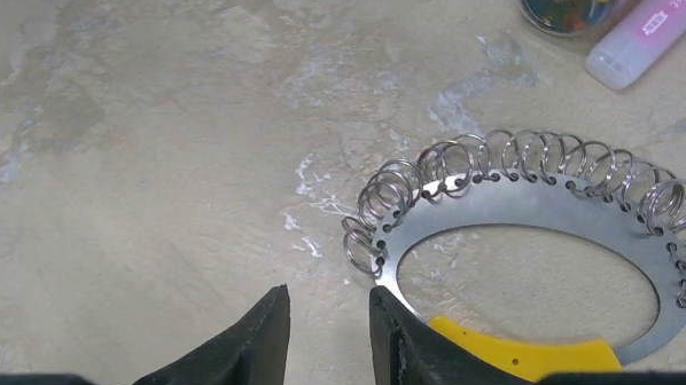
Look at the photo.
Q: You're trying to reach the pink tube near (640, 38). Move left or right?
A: That's right.
